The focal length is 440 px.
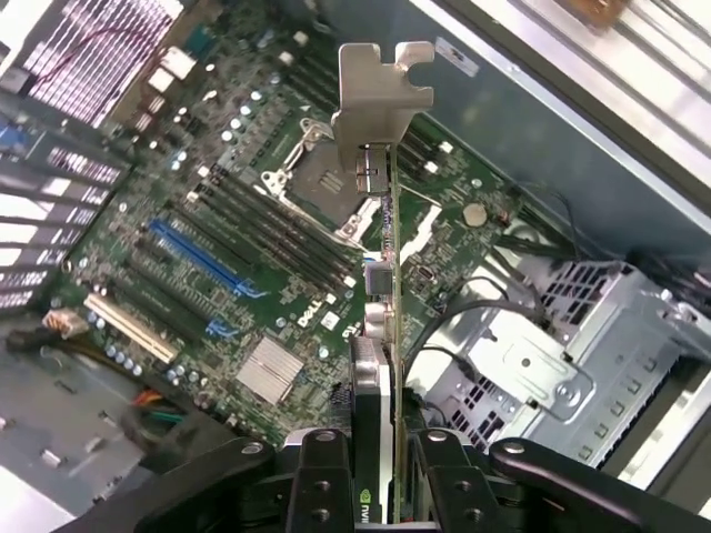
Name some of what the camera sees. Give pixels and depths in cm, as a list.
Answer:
- gpu [374,389]: 13.0 cm
- green motherboard [222,289]: 37.3 cm

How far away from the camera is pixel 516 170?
1.134 ft

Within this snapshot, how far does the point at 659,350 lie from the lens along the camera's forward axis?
29.8 centimetres

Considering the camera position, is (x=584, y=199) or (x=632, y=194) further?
(x=584, y=199)

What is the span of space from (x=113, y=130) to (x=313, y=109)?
0.525ft

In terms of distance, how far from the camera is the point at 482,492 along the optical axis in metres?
0.080

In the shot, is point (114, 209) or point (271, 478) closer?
point (271, 478)

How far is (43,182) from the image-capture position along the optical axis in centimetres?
28.7

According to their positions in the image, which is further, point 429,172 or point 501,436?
point 429,172

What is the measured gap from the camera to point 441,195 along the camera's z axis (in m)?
0.374

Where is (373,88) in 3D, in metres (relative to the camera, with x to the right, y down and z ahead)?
(0.006, -0.052, 0.125)

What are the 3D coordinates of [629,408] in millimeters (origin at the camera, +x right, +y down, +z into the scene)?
(190, 94, 299)

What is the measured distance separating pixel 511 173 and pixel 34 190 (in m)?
0.347

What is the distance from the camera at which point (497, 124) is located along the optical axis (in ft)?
0.972

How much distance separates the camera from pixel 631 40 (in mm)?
392

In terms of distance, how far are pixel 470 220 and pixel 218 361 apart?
0.246 metres

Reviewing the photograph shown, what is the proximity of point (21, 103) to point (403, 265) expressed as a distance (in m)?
0.283

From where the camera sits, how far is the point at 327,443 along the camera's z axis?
10.1 cm
